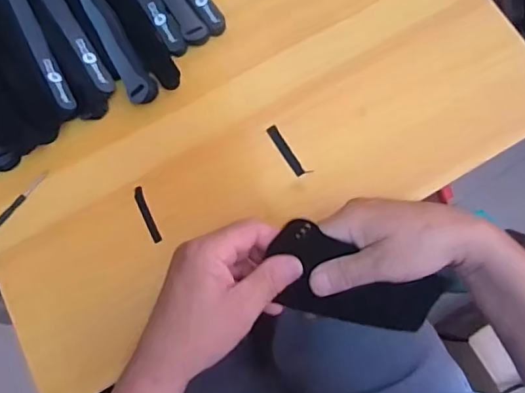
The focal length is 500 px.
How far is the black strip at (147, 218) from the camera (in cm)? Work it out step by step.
Opposite edges: (135, 187), (158, 243)
Physical size ≈ 6.1 cm
Size in pixels = √((158 - 135)² + (243 - 187)²) = 61 px
Distance from the camera = focal length × physical size / size in pixels = 500 × 6.1 / 61 = 50.0 cm
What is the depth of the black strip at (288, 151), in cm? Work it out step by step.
Opposite edges: (268, 126), (302, 176)
Physical size ≈ 6.2 cm
Size in pixels = √((302 - 268)² + (176 - 126)²) = 60 px
Distance from the camera = focal length × physical size / size in pixels = 500 × 6.2 / 60 = 51.7 cm
